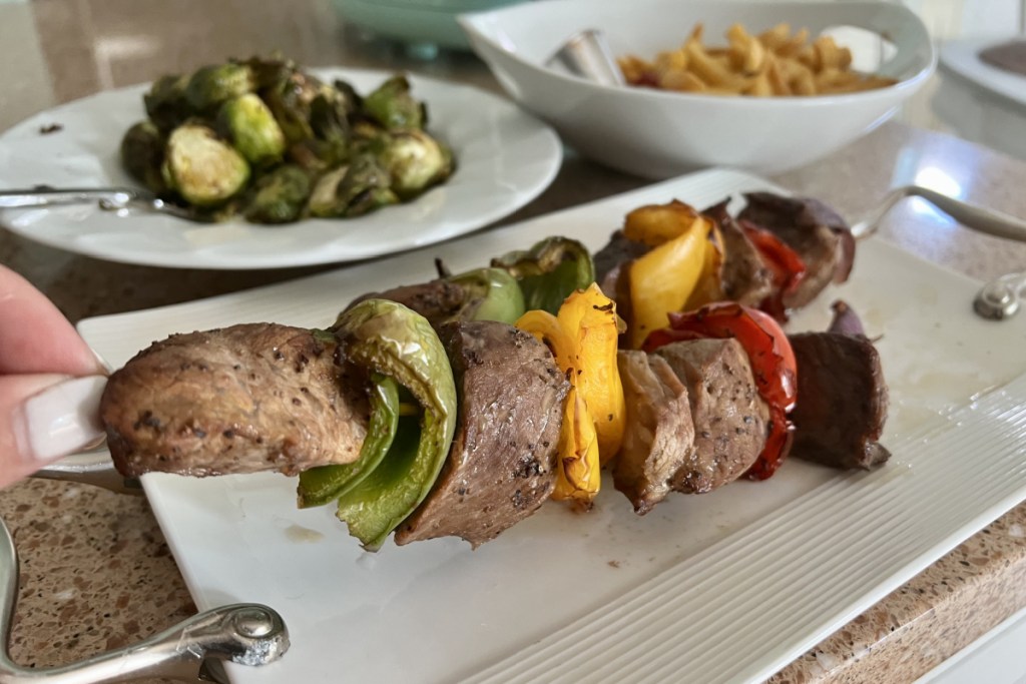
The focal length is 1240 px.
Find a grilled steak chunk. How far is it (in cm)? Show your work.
Pixel: (232, 403)
Edge pixels: (99, 410), (365, 397)
Span in pixels = sqrt((365 - 99)^2 + (410 - 397)^2) = 266 px
Actual span ≈ 5.2 cm
Distance from the camera = focal length * actual span / span in pixels = 1240 * 5.2 / 266 = 24.2 cm
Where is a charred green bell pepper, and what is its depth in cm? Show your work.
Pixel: (414, 435)
Edge pixels: (375, 550), (401, 305)
Span in pixels = sqrt((401 - 375)^2 + (550 - 305)^2) = 246 px
Actual span ≈ 5.3 cm
Distance from the camera = focal length * actual span / span in pixels = 1240 * 5.3 / 246 = 26.7 cm
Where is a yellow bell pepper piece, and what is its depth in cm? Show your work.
Pixel: (588, 387)
Edge pixels: (580, 290), (588, 502)
Span in pixels = sqrt((588 - 580)^2 + (502 - 290)^2) = 212 px
Actual span ≈ 5.1 cm
Distance from the camera = focal length * actual span / span in pixels = 1240 * 5.1 / 212 = 29.8 cm
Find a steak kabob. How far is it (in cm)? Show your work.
Pixel: (531, 379)
Edge pixels: (113, 440), (864, 335)
Span in pixels = sqrt((864 - 113)^2 + (440 - 335)^2) = 758 px
Actual span ≈ 18.2 cm
Distance from the camera = focal length * actual span / span in pixels = 1240 * 18.2 / 758 = 29.8 cm
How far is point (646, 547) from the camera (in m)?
0.306
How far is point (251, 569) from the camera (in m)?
0.289
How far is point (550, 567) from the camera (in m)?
0.299
